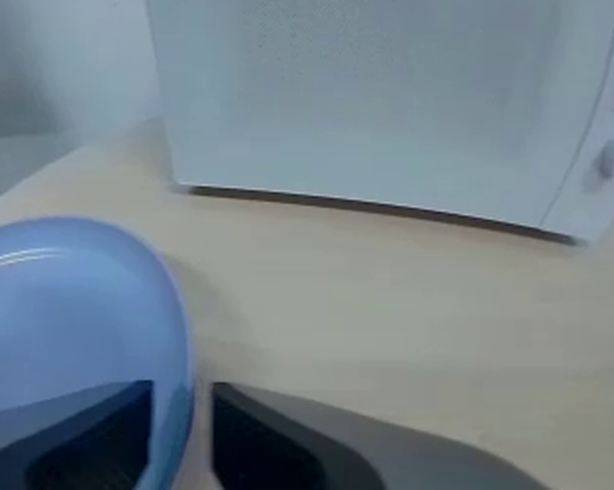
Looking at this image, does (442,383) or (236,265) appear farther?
(236,265)

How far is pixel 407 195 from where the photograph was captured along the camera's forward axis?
0.27 metres

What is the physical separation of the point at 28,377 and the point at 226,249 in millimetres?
168

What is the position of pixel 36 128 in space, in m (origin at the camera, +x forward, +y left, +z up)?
(0.557, 0.723, 0.350)

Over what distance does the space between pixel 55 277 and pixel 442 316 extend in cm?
26.4

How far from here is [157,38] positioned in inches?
6.68

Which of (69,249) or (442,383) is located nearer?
(69,249)

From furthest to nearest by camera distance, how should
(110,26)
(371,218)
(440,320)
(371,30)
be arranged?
1. (110,26)
2. (371,218)
3. (440,320)
4. (371,30)

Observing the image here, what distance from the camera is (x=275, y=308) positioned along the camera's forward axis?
0.20 m

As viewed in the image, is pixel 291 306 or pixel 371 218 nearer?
pixel 291 306

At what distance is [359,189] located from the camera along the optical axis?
0.26 m

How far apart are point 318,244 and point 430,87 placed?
0.465ft

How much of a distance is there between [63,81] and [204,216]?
65.2cm

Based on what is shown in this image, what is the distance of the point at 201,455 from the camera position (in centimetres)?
12.9

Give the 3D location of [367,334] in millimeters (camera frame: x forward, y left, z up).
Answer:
(198, -41, -56)

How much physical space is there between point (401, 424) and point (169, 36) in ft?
0.94

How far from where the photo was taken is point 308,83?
7.99 inches

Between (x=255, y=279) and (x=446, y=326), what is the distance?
13.7 cm

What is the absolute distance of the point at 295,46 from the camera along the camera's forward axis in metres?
0.18

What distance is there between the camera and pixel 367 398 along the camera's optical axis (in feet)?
0.55

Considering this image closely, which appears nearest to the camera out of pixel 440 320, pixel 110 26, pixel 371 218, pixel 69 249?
pixel 69 249

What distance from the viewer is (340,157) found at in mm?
243

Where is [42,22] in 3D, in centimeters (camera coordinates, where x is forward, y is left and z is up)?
(38.9, 53.9, 53.7)
